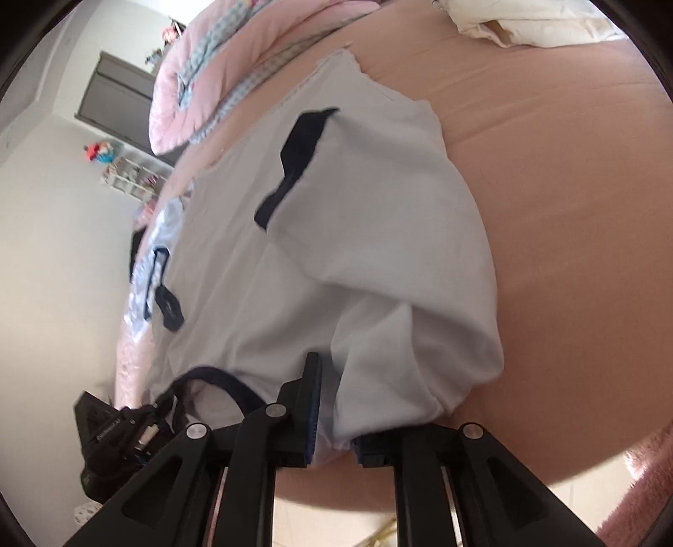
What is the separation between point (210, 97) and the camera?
0.545m

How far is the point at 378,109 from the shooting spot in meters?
0.149

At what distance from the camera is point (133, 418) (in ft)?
0.529

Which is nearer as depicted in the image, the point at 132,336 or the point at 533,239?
the point at 533,239

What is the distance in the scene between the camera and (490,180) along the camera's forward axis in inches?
3.89

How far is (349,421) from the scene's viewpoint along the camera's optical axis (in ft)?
0.253

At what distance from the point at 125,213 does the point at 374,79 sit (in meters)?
2.597

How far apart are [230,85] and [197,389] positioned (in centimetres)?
79.9

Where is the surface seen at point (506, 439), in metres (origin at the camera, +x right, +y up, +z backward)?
(0.061, -0.052, -0.067)

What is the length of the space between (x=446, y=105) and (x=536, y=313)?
5.62 inches

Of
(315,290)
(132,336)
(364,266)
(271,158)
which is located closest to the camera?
(364,266)

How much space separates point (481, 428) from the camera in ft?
0.209

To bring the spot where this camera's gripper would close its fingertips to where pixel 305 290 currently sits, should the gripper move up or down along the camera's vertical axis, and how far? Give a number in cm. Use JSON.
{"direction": "up", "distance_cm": 3.8}

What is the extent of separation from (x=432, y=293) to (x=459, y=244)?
0.078 ft

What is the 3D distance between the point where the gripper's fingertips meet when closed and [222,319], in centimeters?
11.3

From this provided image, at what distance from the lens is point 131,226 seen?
1787 millimetres

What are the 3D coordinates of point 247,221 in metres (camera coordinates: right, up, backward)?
(-0.083, 0.066, -0.226)

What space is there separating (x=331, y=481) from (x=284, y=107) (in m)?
0.420

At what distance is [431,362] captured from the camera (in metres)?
0.081

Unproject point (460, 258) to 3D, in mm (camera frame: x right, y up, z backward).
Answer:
(45, 12, -85)

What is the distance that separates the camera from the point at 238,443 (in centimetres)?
6.0

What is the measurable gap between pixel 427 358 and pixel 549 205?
0.084 metres

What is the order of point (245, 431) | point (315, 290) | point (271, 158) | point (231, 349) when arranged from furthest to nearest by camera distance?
point (271, 158), point (231, 349), point (315, 290), point (245, 431)

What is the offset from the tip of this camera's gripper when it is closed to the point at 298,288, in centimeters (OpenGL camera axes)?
(-2.1, 3.8, -0.2)

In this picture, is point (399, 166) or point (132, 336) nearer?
point (399, 166)

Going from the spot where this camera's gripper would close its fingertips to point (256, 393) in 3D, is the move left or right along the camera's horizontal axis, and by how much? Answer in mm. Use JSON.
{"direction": "left", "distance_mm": 49}
